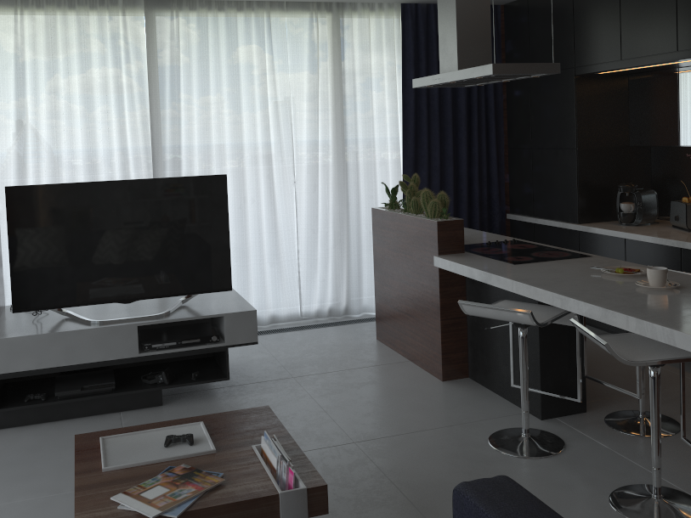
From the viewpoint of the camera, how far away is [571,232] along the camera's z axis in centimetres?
576

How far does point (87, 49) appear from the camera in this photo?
526cm

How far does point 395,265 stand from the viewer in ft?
16.8

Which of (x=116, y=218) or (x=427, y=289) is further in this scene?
(x=427, y=289)

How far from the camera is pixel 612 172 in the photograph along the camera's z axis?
5710 millimetres

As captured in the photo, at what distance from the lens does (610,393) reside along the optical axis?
171 inches

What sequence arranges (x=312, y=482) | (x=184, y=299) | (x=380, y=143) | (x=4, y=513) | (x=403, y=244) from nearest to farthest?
(x=312, y=482), (x=4, y=513), (x=184, y=299), (x=403, y=244), (x=380, y=143)

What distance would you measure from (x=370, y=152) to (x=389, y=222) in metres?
1.15

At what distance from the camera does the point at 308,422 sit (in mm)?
4052

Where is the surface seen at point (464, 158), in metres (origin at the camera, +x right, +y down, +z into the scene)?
(1.01, -0.85, 6.33)

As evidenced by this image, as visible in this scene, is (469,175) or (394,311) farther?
(469,175)

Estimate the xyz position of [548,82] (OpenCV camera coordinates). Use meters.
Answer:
(1.58, -1.37, 5.79)

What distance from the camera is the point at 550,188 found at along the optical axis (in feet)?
19.5

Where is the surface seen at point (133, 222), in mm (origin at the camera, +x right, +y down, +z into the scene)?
(-1223, -206, 4285)

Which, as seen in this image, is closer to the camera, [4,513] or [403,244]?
[4,513]

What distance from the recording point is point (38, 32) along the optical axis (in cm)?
520

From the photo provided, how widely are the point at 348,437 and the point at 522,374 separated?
907 mm

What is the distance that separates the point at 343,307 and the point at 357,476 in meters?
2.89

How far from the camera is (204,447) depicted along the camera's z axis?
291 cm

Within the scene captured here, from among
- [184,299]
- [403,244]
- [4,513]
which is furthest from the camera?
[403,244]

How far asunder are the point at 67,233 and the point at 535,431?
269 cm

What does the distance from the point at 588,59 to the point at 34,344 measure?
4.10 m

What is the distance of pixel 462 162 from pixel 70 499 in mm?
4176
